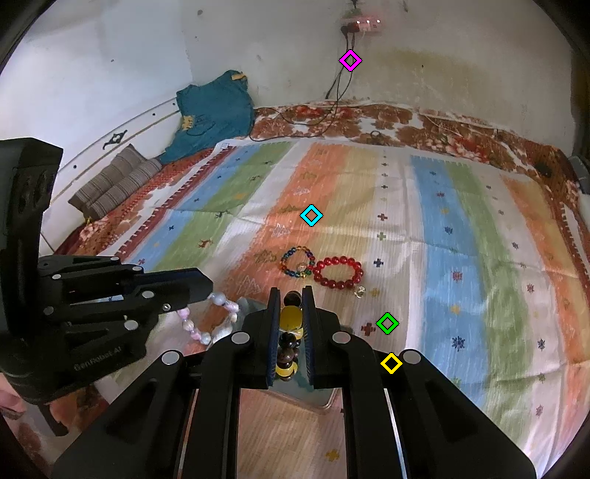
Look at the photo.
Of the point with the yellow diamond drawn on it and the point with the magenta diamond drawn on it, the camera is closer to the point with the yellow diamond drawn on it.
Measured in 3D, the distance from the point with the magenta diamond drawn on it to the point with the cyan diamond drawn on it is 78.4 cm.
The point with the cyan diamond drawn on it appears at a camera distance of 45.2 cm.
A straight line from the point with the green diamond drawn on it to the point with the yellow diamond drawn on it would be 23.1 cm long.
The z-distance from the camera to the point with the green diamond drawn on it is 27.2 cm.
